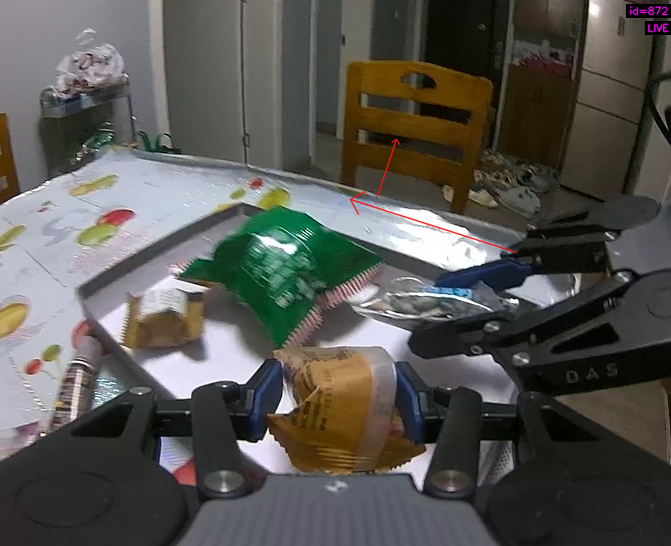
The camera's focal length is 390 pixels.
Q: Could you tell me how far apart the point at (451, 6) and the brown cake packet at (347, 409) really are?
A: 4.12 m
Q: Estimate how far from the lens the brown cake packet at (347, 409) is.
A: 0.11 m from the camera.
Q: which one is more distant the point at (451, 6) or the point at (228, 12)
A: The more distant is the point at (451, 6).
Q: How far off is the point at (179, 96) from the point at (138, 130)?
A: I get 1.14 m.
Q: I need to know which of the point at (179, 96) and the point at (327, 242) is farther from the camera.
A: Probably the point at (179, 96).
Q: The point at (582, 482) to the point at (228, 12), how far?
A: I get 2.69 m.
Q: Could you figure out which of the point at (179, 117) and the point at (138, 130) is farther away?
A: The point at (179, 117) is further.
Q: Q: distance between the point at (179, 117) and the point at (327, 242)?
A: About 2.78 m, straight-line.
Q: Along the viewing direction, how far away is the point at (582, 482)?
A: About 0.05 m from the camera.
